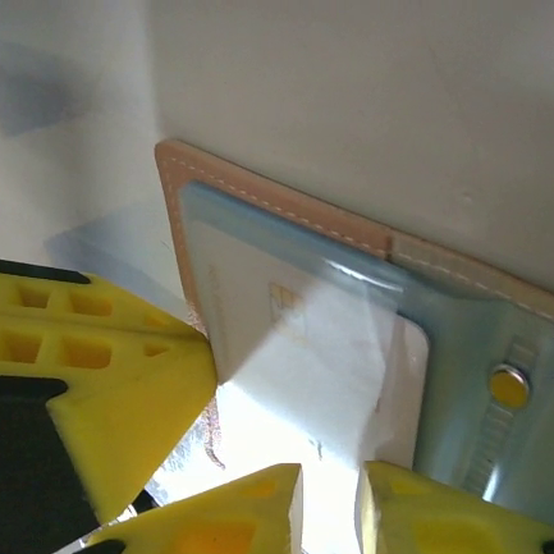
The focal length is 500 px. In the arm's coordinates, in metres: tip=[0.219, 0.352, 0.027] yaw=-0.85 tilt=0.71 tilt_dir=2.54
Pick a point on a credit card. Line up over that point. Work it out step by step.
Credit card: pixel (303, 384)
Spot straight below the gripper: (360, 458)
Offset right in the image ≈ -0.014 m
Offset up in the image ≈ 0.011 m
Image right, in the arm's axes = (cos(yaw), sin(yaw)) = (cos(-0.85), sin(-0.85)) = (0.660, -0.751)
Image up, in the arm's axes = (-sin(yaw), cos(yaw)) = (0.751, 0.660)
Move = offset right * image right + offset up * image up = -0.014 * (0.660, -0.751) + 0.011 * (0.751, 0.660) = (-0.001, 0.018) m
Goal = tip + move = (0.219, 0.352) + (-0.001, 0.018) = (0.218, 0.370) m
Length of the move = sqrt((-0.001)^2 + 0.018^2) = 0.018 m
Lined up before moving (within 0.02 m)? 0.018 < 0.02, so yes
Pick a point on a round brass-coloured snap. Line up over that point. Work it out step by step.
Round brass-coloured snap: pixel (508, 385)
Spot straight below the gripper: (360, 458)
Offset right in the image ≈ 0.023 m
Offset up in the image ≈ 0.034 m
Image right, in the arm's axes = (cos(yaw), sin(yaw)) = (cos(-0.85), sin(-0.85)) = (0.660, -0.751)
Image up, in the arm's axes = (-sin(yaw), cos(yaw)) = (0.751, 0.660)
Move = offset right * image right + offset up * image up = 0.023 * (0.660, -0.751) + 0.034 * (0.751, 0.660) = (0.041, 0.005) m
Goal = tip + move = (0.219, 0.352) + (0.041, 0.005) = (0.260, 0.357) m
Length of the move = sqrt(0.041^2 + 0.005^2) = 0.041 m
Lined up before moving (within 0.02 m)? 0.041 >= 0.02, so no
